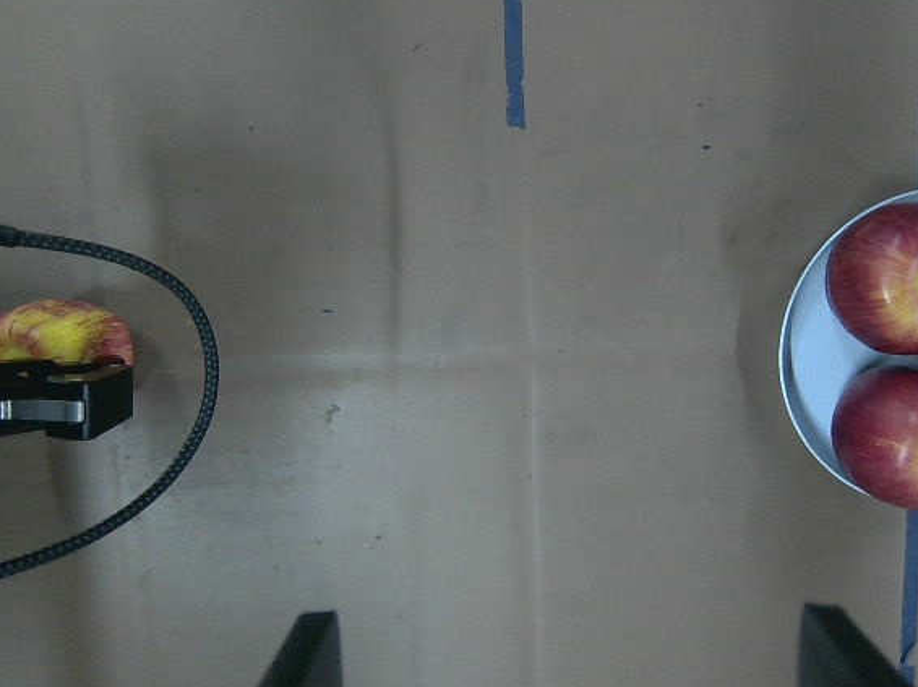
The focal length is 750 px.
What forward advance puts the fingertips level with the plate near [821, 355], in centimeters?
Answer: Approx. 28.3 centimetres
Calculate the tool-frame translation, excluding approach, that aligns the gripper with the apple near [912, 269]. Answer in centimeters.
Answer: Right by 18.4 centimetres, then up by 7.9 centimetres
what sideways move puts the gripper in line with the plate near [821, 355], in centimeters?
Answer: Right by 16.7 centimetres
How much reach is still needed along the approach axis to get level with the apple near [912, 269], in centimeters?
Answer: Approx. 22.0 centimetres
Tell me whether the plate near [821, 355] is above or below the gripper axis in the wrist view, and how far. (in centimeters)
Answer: Up by 3.0 centimetres
